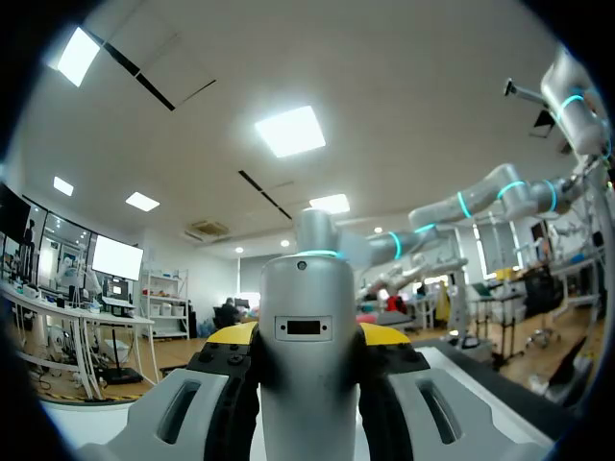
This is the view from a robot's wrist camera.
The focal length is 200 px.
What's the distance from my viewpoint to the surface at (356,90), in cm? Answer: Roughly 149.9 cm
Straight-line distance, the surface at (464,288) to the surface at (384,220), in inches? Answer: Roughly 101.2 in
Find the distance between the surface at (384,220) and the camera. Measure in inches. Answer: Roughly 163.4 in
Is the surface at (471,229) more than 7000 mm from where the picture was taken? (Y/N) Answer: N
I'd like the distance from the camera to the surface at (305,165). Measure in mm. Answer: Roughly 2548 mm
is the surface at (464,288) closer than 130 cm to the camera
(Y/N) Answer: N
